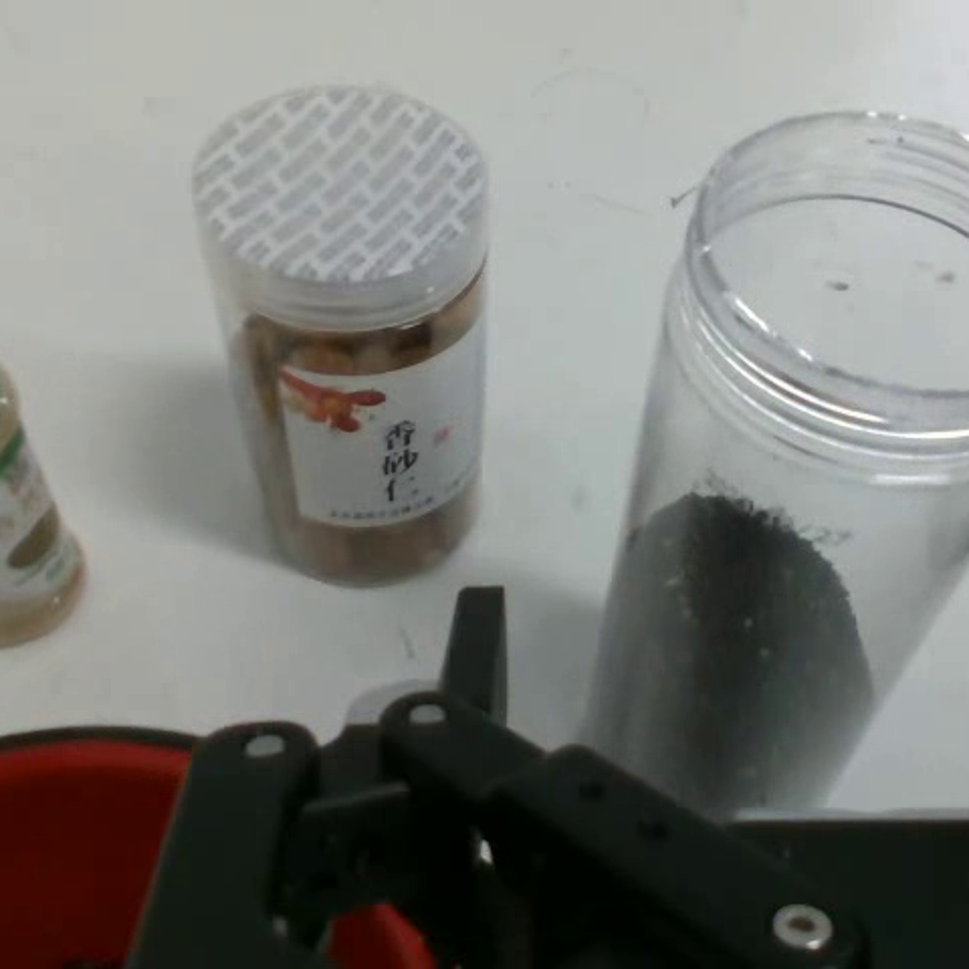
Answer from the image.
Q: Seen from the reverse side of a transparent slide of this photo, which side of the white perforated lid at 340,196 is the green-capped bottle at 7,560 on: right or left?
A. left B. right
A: B
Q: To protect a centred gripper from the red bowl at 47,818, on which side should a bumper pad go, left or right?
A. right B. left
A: B
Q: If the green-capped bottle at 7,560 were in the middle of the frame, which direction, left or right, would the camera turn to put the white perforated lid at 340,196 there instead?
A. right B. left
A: A
